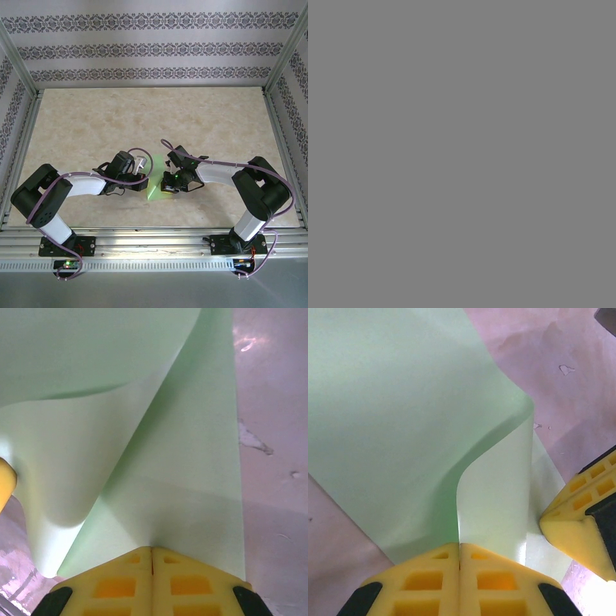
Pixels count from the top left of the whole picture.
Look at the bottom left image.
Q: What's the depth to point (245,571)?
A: 2.9 inches
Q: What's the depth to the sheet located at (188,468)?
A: 2.8 inches
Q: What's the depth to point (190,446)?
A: 2.7 inches
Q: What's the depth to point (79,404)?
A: 3.1 inches
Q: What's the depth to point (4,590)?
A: 8.7 inches
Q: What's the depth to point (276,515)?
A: 2.5 inches
